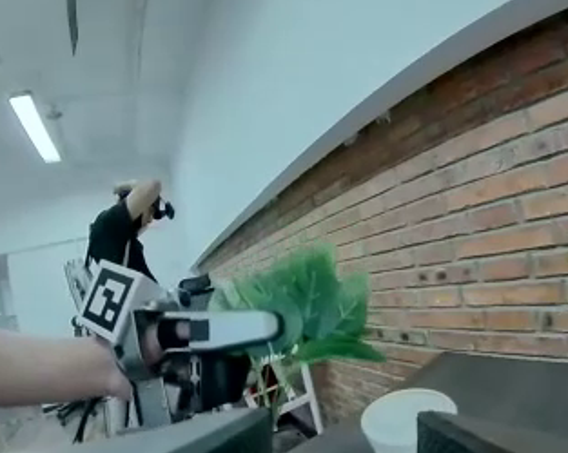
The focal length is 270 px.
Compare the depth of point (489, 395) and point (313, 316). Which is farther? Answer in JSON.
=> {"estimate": "point (489, 395)"}
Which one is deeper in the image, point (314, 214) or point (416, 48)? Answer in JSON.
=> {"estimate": "point (314, 214)"}
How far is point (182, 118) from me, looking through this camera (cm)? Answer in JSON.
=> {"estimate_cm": 278.9}
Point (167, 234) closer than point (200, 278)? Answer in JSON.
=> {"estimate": false}
